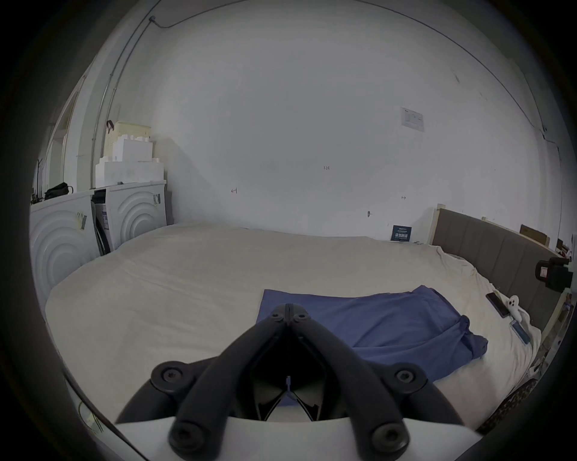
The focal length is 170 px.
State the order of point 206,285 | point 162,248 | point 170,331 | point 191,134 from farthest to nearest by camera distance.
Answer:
point 191,134 > point 162,248 > point 206,285 > point 170,331

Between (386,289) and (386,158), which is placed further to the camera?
(386,158)

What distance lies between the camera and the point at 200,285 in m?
0.481

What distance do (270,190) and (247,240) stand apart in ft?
1.397

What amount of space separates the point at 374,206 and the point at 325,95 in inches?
34.41

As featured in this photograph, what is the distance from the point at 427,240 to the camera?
1.106 meters

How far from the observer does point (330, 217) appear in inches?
45.57

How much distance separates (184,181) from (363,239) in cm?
145.0

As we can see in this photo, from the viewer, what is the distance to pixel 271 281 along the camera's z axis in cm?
55.6

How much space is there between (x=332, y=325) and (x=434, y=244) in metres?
1.183

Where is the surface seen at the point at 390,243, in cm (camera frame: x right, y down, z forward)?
(68.7, 8.5, 102.2)

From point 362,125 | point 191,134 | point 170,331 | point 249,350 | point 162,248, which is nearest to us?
point 249,350

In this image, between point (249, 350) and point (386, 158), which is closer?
point (249, 350)

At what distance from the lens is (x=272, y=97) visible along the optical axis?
969 millimetres

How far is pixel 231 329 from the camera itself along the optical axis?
0.343m

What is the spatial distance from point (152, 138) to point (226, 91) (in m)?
0.857

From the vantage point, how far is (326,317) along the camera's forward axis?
1.323 feet

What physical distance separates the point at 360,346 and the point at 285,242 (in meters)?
0.688

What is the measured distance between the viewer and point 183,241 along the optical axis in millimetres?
796

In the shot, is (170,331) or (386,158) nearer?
(170,331)

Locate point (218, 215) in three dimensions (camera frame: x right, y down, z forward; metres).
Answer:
(-0.544, -0.122, 1.243)

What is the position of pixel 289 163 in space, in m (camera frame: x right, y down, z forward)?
(0.006, -0.460, 1.093)

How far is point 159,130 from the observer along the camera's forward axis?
1095mm
